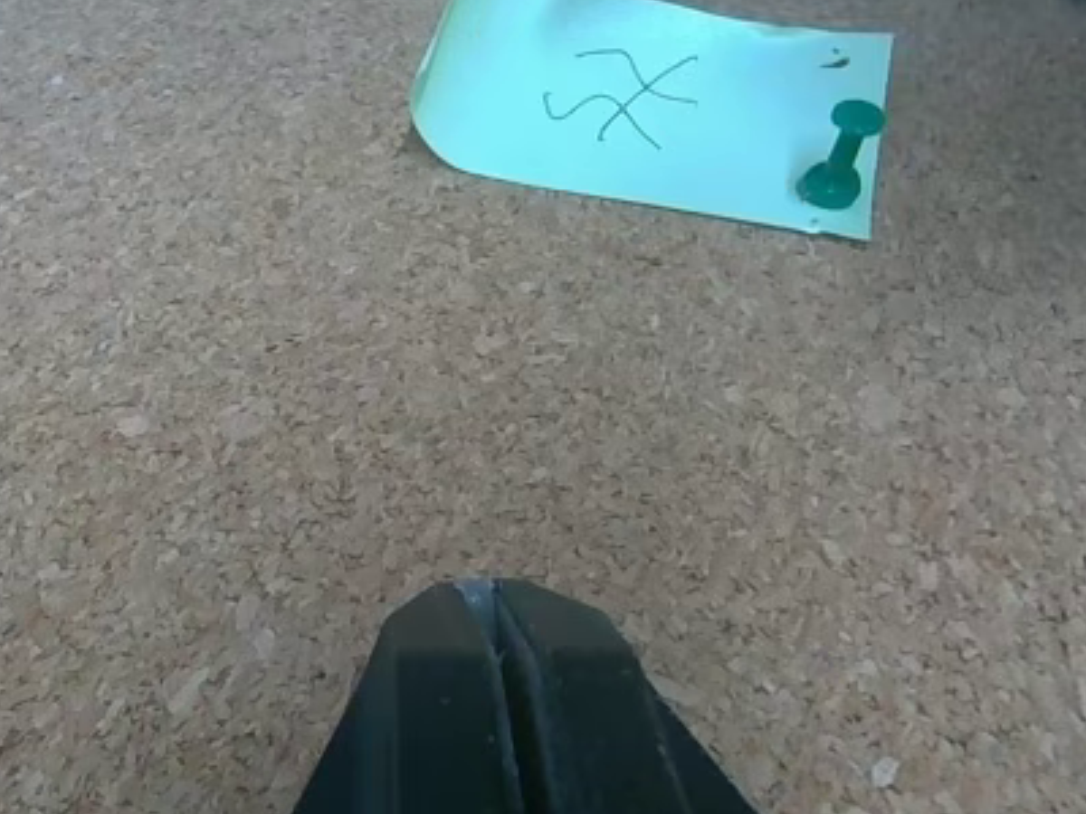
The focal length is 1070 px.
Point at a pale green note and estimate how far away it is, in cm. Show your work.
Location: (560, 82)
Opposite edges: (442, 26), (875, 168)
Size in pixels = sqrt((875 - 442)^2 + (168 - 26)^2) = 456 px
True size ≈ 7.3 cm
Depth = focal length * true size / size in pixels = 1070 * 7.3 / 456 = 17.1 cm
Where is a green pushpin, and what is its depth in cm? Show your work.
Location: (832, 183)
Opposite edges: (820, 208), (868, 104)
Size in pixels = sqrt((868 - 820)^2 + (208 - 104)^2) = 115 px
True size ≈ 1.5 cm
Depth = focal length * true size / size in pixels = 1070 * 1.5 / 115 = 14.0 cm
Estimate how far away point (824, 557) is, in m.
0.11
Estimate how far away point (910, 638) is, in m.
0.10
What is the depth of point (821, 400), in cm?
12.5
